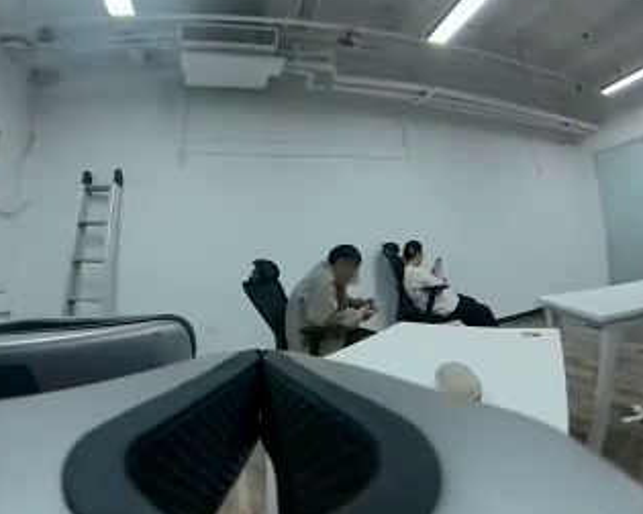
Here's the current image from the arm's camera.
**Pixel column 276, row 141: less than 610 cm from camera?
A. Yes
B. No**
A

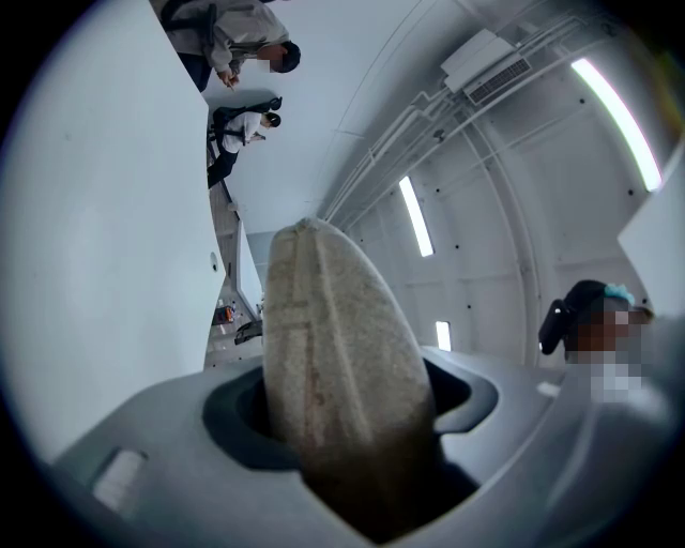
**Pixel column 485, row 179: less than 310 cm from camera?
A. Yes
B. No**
A

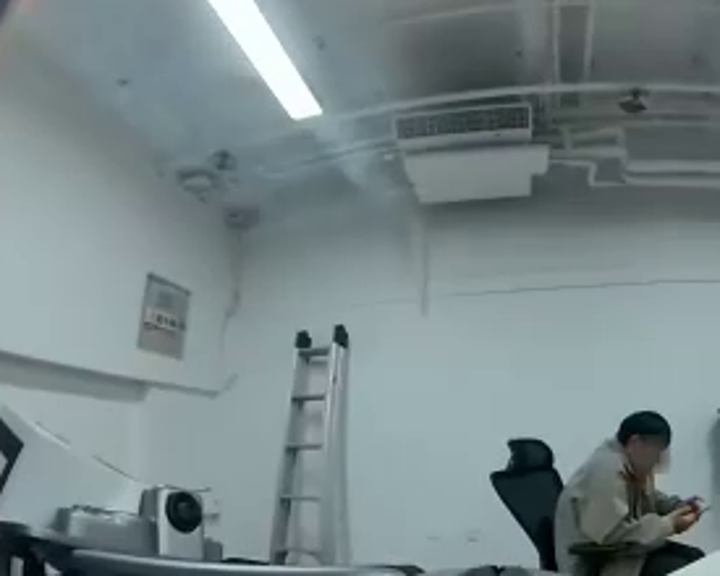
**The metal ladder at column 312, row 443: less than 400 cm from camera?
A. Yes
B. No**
A

